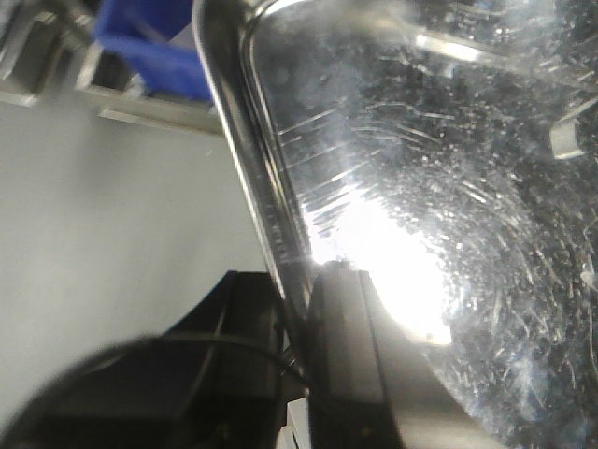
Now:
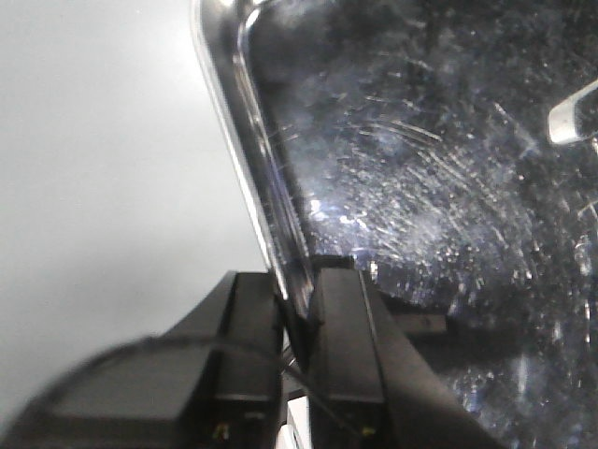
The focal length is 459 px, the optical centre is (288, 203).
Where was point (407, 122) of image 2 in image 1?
[407, 125]
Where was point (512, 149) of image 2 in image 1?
[512, 152]
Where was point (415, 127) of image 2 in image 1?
[415, 130]
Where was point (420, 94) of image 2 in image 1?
[419, 98]
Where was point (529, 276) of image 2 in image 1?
[530, 279]
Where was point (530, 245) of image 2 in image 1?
[531, 248]
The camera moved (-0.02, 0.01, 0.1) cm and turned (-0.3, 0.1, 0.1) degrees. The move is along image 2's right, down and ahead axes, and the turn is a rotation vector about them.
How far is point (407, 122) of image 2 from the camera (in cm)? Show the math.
Match in image 1: (407, 125)
Lens distortion: small
With the camera's turn undone = (407, 125) rotated by (0.3, -0.1, -0.1) degrees = (406, 122)
Disparity in x = 406 − 407 = -1 px, too small to triangulate
Depth ≈ 15.3 cm
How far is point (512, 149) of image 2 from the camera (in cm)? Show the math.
Match in image 1: (512, 152)
Lens distortion: small
With the camera's turn undone = (512, 152) rotated by (0.3, -0.1, -0.1) degrees = (511, 149)
Disparity in x = 511 − 512 = -1 px, too small to triangulate
Depth ≈ 15.3 cm
